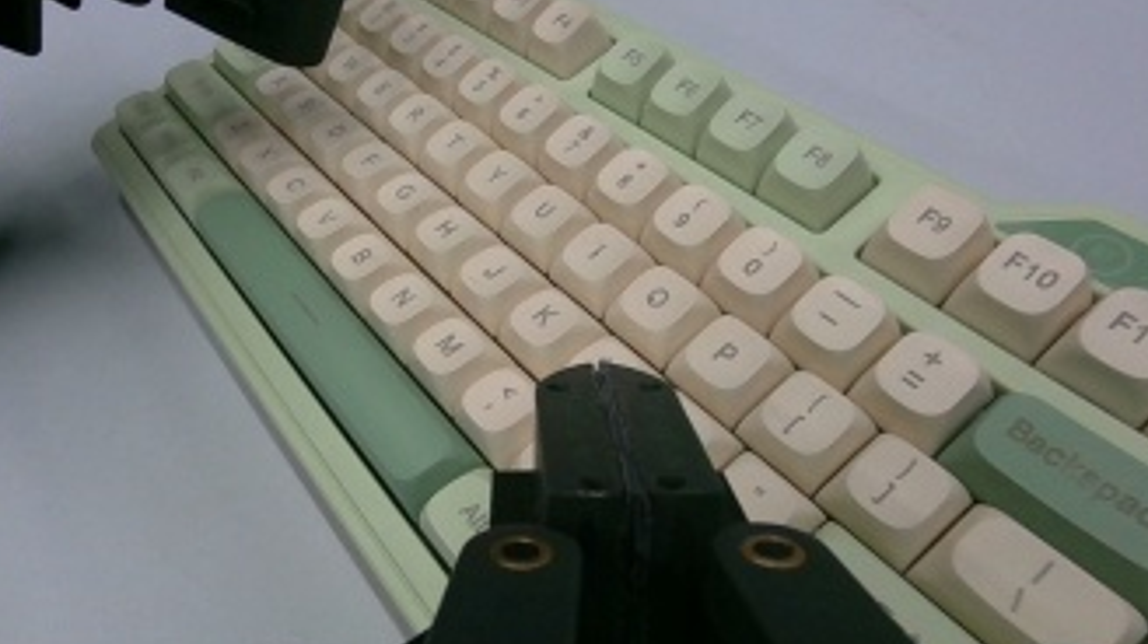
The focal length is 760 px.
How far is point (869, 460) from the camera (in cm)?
12.8
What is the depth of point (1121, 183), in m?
0.187
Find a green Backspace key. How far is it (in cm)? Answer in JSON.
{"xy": [1097, 481], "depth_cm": 11.5}
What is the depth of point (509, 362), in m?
0.158
